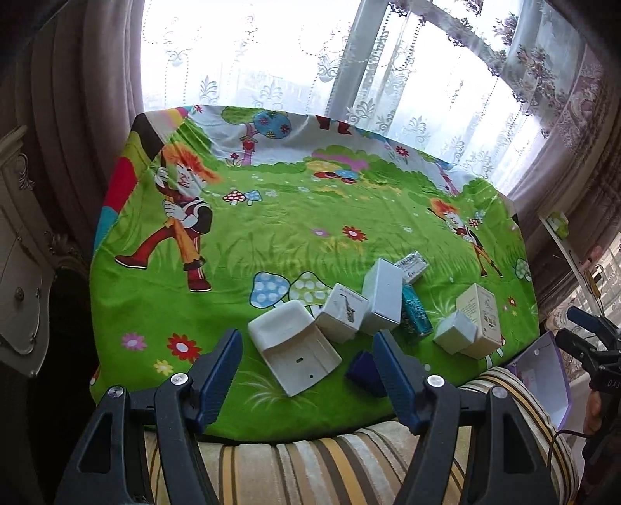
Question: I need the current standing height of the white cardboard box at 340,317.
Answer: 44 mm

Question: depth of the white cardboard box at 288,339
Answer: 223 mm

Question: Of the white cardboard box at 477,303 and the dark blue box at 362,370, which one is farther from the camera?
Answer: the white cardboard box

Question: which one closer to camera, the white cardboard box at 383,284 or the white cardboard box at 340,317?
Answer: the white cardboard box at 340,317

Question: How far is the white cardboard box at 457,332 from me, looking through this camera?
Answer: 246 mm

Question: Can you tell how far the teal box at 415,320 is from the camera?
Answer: 256 mm

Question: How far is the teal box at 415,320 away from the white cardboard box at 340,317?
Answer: 102 mm

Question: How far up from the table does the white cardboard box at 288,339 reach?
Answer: 27 mm

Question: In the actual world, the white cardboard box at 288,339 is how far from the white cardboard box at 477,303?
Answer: 266 mm

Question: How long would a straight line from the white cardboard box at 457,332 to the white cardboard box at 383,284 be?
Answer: 117 mm

